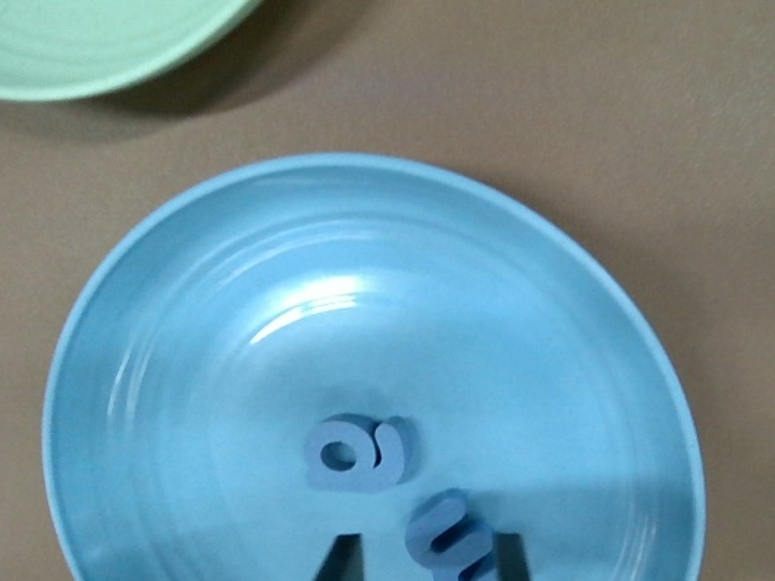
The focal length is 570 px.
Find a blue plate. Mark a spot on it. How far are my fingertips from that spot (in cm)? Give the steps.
Where the fingertips would meet: pixel (428, 561), depth ≈ 16.4 cm
Blue plate: pixel (477, 294), depth ≈ 17.3 cm
Ahead = object depth - fingertip depth = 17.3 - 16.4 = 0.9 cm
Right of the fingertips ≈ 1.5 cm
Down from the fingertips ≈ -7.8 cm
Straight-line distance = √(ahead² + right² + down²) = √(0.9² + 1.5² + (-7.8)²) = 8.0 cm
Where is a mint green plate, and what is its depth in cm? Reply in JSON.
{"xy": [96, 35], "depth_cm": 16.9}
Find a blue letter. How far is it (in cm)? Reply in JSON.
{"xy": [451, 550], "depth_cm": 18.4}
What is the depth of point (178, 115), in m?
0.180
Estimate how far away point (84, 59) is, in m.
0.164
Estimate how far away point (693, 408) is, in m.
0.177
